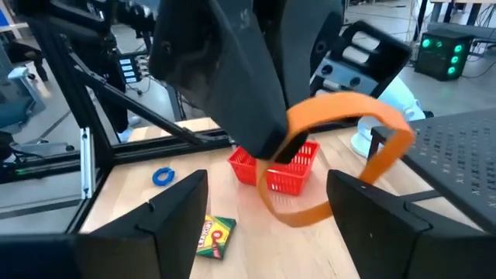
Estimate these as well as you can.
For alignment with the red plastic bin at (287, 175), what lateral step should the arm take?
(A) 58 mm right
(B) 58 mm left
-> A
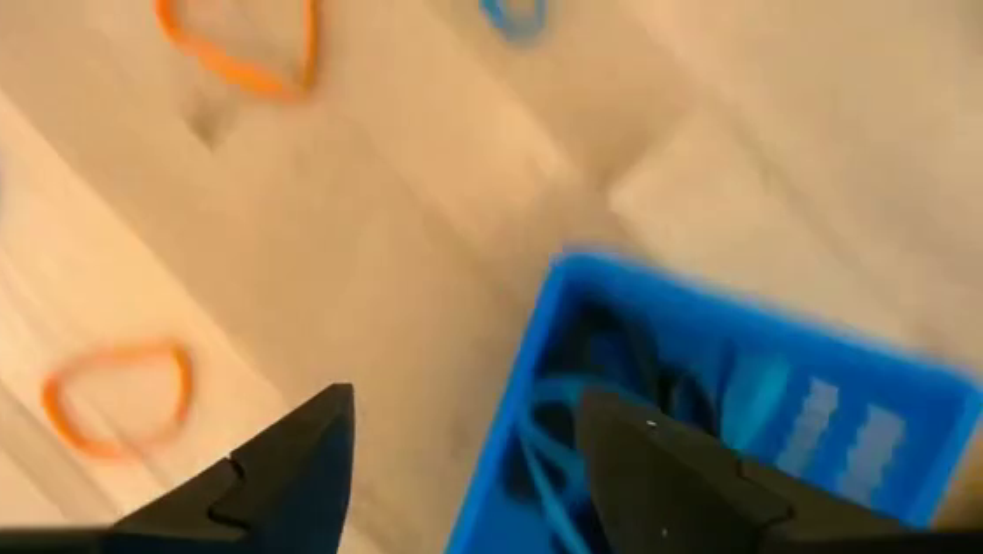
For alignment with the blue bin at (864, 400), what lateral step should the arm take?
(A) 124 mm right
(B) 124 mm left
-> A
